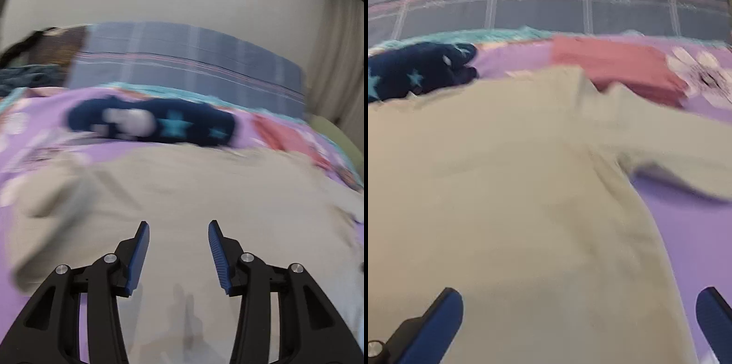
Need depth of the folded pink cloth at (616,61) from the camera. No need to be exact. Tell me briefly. 0.42 metres.
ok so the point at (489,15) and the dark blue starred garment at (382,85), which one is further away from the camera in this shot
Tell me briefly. Probably the point at (489,15).
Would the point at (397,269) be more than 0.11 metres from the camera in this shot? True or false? true
